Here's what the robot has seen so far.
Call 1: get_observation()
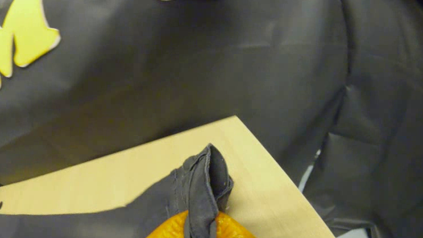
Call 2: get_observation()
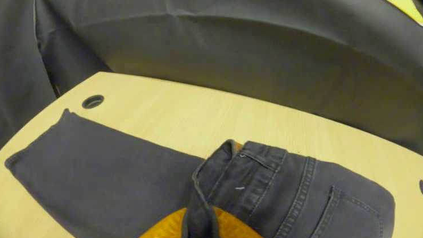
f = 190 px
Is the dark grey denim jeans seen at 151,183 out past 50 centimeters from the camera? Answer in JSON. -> {"estimate": false}
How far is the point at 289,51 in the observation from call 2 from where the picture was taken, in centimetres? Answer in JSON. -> {"estimate_cm": 29.2}
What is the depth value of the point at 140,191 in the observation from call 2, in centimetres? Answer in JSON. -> {"estimate_cm": 17.8}
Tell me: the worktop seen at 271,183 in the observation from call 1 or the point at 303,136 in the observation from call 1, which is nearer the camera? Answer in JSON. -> {"estimate": "worktop seen at 271,183 in the observation from call 1"}
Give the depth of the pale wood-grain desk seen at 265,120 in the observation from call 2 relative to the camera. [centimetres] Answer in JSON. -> {"estimate_cm": 33.4}
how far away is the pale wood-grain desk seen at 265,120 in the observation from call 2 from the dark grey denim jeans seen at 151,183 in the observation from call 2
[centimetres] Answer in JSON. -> {"estimate_cm": 23.7}
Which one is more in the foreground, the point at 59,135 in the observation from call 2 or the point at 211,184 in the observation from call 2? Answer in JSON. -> {"estimate": "point at 211,184 in the observation from call 2"}
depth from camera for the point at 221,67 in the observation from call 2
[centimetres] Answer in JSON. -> {"estimate_cm": 36.6}
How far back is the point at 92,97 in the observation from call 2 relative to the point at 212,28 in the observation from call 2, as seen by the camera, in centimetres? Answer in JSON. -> {"estimate_cm": 6.4}
